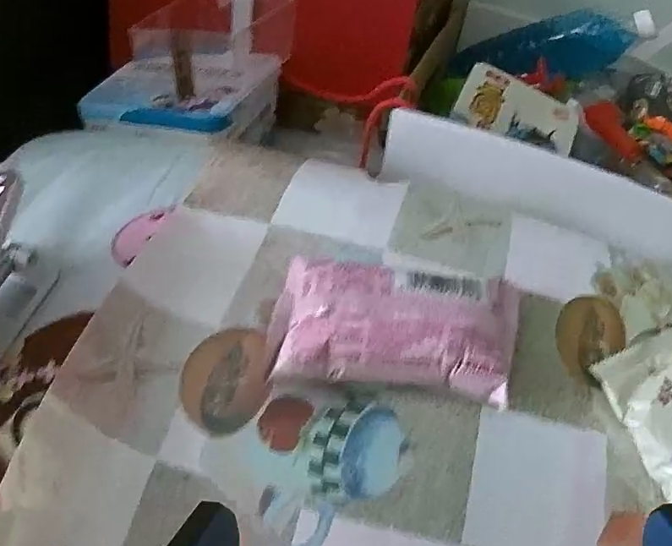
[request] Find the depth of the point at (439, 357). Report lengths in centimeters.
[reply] 19.7cm
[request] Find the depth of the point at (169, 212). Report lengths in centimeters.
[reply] 28.6cm
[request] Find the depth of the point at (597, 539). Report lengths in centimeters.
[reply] 17.2cm
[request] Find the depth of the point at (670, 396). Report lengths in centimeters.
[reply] 19.9cm
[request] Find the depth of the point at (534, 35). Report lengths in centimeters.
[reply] 46.3cm
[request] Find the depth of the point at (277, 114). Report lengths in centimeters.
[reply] 46.3cm
